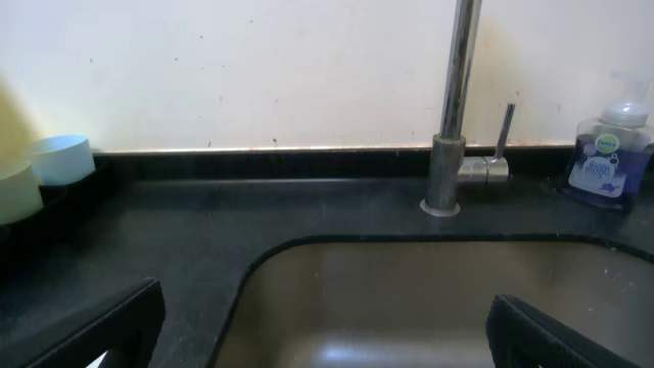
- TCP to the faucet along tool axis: 26.9 centimetres.
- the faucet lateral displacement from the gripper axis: Right by 13.6 centimetres.
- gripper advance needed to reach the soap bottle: 29.1 centimetres.
